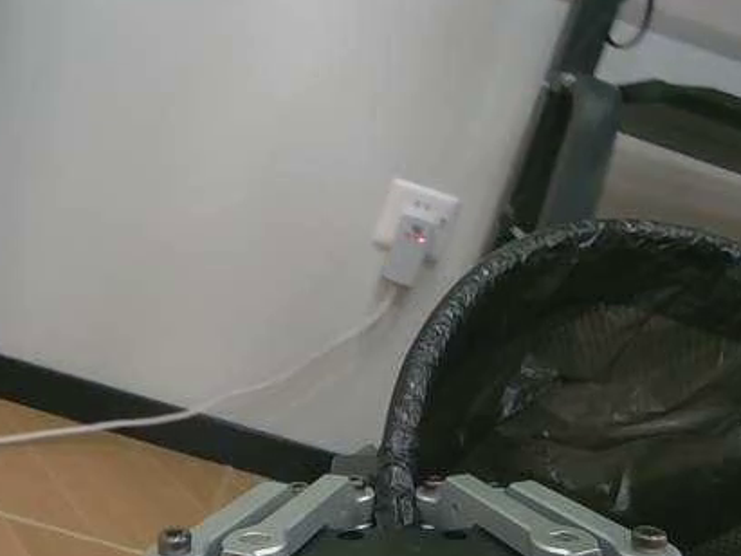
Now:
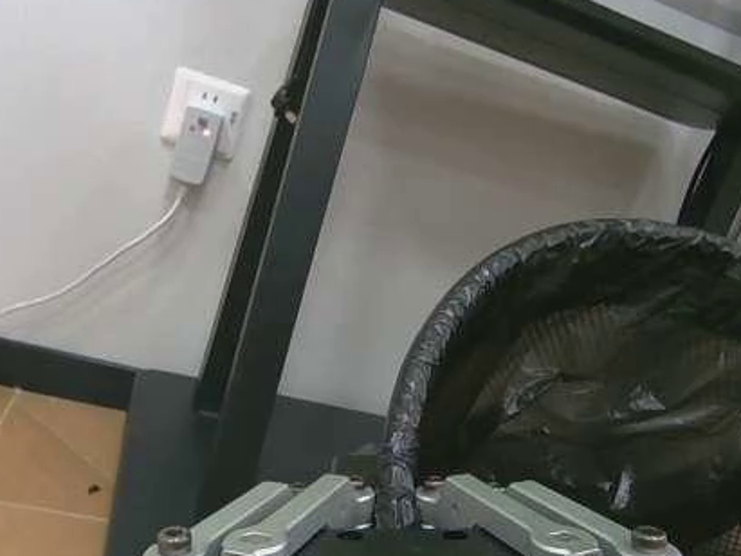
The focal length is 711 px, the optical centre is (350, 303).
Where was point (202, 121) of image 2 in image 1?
[417, 229]
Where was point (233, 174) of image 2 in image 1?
[438, 275]
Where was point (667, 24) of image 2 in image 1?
out of view
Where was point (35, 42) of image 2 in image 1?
[271, 158]
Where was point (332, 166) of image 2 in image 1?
hidden
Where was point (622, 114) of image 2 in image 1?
out of view
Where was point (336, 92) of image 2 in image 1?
[573, 217]
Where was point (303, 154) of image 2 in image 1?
hidden
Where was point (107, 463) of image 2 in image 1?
hidden
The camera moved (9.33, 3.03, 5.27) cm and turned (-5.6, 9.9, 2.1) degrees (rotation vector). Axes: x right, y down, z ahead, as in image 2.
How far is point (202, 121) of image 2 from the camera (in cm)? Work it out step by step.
Same point in image 1: (417, 229)
Lens distortion: small
With the camera's turn undone = (417, 229) rotated by (5.6, -9.9, -2.1) degrees = (290, 158)
Shift in x = 290 - 202 = 88 px
Pixels from centre = 290 - 350 = -60 px
Depth = (focal length × move right - pixels from centre × move ahead) / shift = (711 × 9.33 - (-60) × 5.27) / 88 = (6633.63 - (-316.2)) / 88 = 6949.83 / 88 = 79.0 cm
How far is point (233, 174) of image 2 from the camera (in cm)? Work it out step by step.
Same point in image 1: (438, 275)
Lens distortion: small
With the camera's turn undone = (438, 275) rotated by (5.6, -9.9, -2.1) degrees = (312, 204)
Shift in x = 312 - 233 = 79 px
Pixels from centre = 312 - 350 = -38 px
Depth = (focal length × move right - pixels from centre × move ahead) / shift = (711 × 9.33 - (-38) × 5.27) / 79 = (6633.63 - (-200.26)) / 79 = 6833.89 / 79 = 86.5 cm
